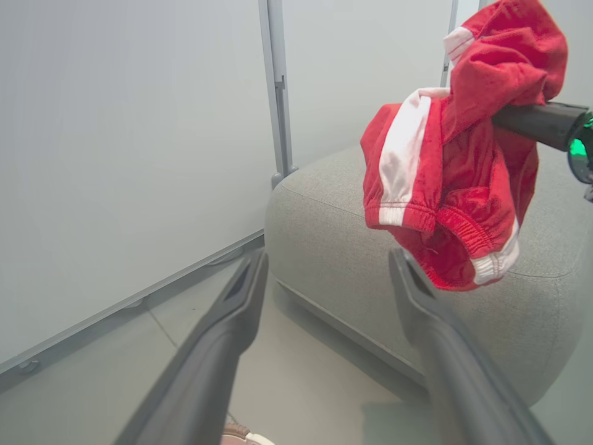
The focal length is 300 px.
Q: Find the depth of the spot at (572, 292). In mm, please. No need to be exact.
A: 311 mm
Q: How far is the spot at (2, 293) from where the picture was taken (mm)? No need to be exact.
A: 564 mm
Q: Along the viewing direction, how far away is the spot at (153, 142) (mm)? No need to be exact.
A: 654 mm
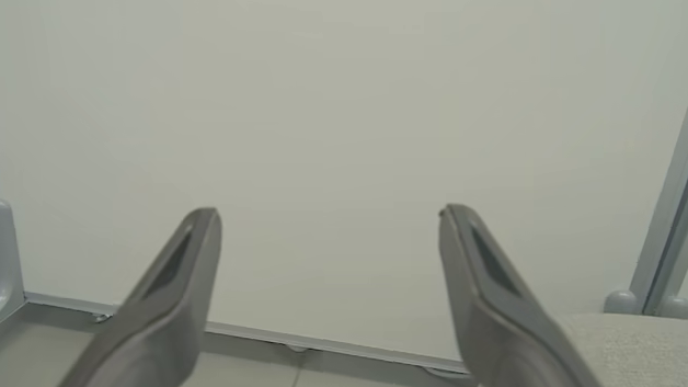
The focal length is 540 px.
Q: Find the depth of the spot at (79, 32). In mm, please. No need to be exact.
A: 691 mm
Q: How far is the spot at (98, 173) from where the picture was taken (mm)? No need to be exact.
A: 779 mm
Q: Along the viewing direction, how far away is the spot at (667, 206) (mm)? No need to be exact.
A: 727 mm
